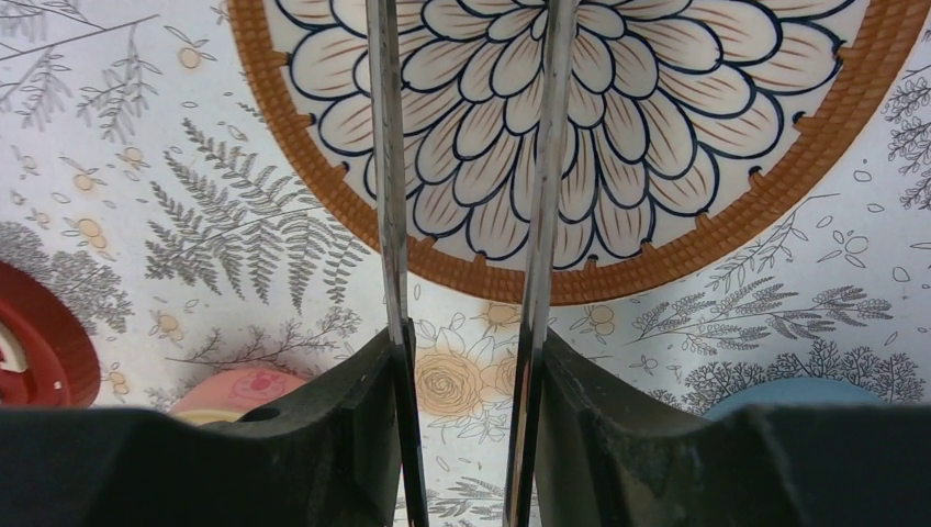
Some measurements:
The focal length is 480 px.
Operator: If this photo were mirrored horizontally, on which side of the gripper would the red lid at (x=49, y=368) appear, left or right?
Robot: right
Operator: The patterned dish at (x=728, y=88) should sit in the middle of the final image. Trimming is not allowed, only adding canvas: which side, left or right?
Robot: right
